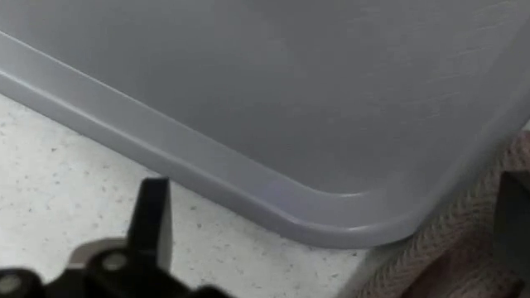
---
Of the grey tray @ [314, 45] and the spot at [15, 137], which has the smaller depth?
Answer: The grey tray @ [314, 45].
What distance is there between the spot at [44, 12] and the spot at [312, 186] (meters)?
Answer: About 0.145 meters.
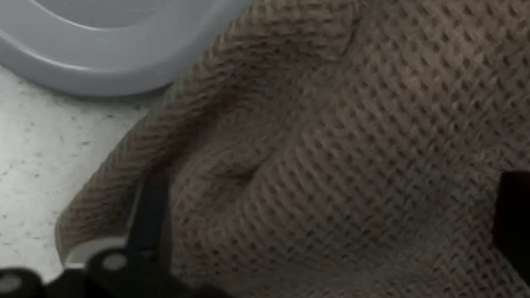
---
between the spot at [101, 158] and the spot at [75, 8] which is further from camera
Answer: The spot at [101, 158].
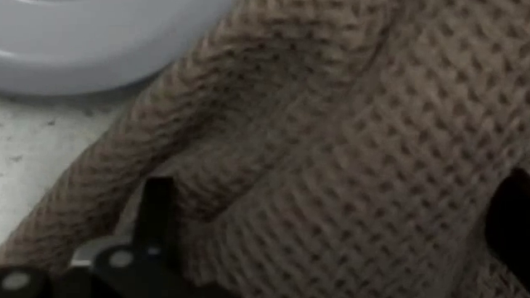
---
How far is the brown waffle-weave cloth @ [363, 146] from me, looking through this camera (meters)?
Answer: About 0.124 meters.
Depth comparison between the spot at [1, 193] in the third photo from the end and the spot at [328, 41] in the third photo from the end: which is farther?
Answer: The spot at [1, 193] in the third photo from the end.
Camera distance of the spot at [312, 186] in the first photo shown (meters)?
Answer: About 0.286 meters.
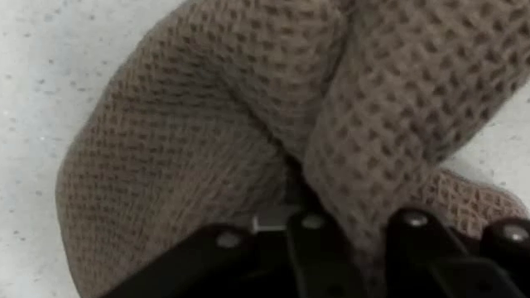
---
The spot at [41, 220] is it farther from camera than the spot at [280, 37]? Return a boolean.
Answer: True
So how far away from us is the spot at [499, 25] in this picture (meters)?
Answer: About 0.115 meters.
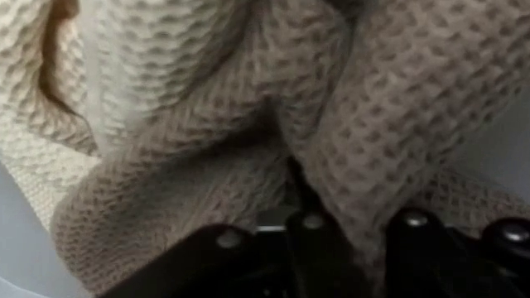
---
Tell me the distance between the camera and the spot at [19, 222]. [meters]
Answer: About 0.288 meters.
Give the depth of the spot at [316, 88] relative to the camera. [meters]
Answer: About 0.136 meters.
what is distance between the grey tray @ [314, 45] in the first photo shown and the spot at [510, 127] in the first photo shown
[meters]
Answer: About 0.084 meters.
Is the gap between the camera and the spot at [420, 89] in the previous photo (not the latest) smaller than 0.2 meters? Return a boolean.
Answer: True
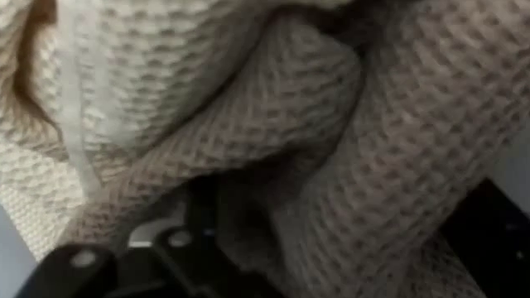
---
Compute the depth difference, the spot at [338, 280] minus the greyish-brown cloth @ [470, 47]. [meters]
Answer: About 0.021 meters.
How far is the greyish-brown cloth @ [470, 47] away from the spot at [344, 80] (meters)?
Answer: About 0.025 meters.
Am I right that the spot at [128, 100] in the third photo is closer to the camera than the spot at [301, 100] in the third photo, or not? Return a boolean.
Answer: False
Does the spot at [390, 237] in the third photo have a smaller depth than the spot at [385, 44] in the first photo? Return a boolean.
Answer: True
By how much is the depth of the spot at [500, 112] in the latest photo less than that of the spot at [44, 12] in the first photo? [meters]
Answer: 0.141 meters.
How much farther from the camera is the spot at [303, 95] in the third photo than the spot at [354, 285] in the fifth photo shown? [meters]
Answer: 0.039 meters.
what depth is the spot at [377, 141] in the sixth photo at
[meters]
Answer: About 0.124 meters.
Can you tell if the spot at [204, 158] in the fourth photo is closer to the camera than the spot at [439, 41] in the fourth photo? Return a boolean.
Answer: False
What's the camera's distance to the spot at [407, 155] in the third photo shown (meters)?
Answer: About 0.123 meters.
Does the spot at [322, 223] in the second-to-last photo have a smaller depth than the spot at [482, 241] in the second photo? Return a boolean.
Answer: True
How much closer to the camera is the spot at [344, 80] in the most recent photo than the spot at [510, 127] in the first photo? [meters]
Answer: 0.121 meters.
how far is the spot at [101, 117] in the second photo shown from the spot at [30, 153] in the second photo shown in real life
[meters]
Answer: About 0.036 meters.
